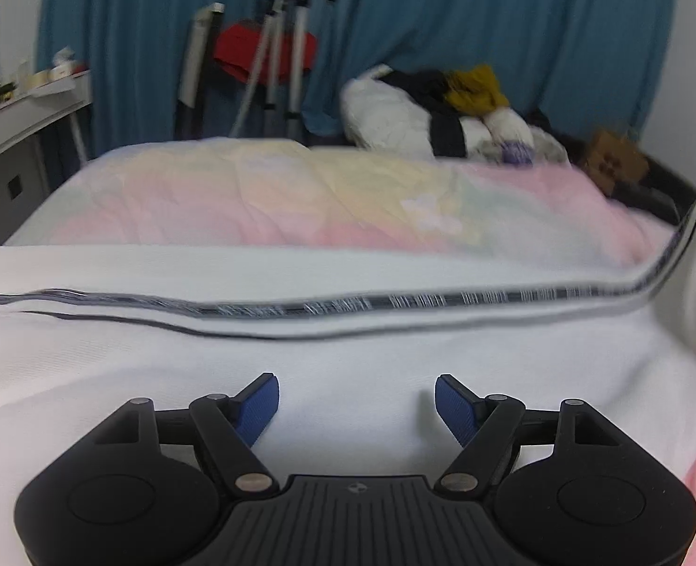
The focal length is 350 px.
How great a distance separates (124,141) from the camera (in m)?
1.305

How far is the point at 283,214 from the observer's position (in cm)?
33.1

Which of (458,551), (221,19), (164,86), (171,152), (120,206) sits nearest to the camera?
(458,551)

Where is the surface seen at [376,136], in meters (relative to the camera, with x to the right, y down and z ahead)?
(0.075, -0.405, 0.925)

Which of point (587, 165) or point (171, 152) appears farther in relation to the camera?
point (587, 165)

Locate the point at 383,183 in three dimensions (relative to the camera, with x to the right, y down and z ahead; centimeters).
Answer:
(4.4, -12.4, 43.0)

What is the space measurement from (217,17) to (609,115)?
1.821m

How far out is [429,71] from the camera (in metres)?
1.123

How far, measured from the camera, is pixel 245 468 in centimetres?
6.5

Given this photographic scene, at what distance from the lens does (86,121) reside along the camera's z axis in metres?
1.189

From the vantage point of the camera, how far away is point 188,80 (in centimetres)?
95.7

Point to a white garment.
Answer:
(335, 369)

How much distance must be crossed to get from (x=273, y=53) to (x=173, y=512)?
4.582 ft

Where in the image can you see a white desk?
(29, 109)

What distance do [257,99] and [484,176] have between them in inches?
42.48

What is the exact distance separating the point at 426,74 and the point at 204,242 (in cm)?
117.8

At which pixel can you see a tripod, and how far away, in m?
(299, 63), 1.016 m

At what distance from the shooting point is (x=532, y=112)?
1.128 metres

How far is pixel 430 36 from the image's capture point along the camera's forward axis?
115.7 centimetres

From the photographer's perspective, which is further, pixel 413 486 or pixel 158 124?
pixel 158 124
